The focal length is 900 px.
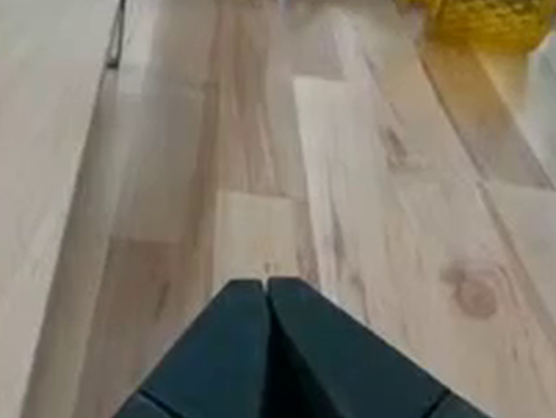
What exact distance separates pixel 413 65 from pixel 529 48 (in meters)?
0.096

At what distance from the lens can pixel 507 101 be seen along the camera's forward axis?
57.0cm

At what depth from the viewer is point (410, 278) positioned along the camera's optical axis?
388 millimetres

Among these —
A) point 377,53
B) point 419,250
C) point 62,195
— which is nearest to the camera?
point 62,195

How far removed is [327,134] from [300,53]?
0.107 metres

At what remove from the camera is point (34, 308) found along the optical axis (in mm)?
261

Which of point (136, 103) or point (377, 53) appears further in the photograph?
point (377, 53)

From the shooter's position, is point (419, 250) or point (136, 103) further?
point (136, 103)

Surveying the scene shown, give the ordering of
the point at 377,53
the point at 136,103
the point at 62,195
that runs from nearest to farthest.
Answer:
the point at 62,195 → the point at 136,103 → the point at 377,53

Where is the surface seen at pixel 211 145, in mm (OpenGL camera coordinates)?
(-35, 33, -456)

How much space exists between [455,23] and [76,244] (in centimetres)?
36.8

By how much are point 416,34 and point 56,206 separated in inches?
15.57

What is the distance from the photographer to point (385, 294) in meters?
0.375

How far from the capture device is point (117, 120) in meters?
0.459

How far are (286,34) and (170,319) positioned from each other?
31.1 cm

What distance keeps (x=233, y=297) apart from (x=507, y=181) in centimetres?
40.0

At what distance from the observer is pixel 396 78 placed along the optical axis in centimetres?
56.6

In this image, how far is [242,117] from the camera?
48.6 cm

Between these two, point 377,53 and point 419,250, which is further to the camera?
point 377,53

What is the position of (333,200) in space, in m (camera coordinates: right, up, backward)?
(0.025, 0.004, -0.432)

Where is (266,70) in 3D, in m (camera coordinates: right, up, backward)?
(-0.008, 0.085, -0.546)

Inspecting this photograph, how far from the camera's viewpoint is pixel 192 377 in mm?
77

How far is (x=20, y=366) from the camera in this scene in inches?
9.49
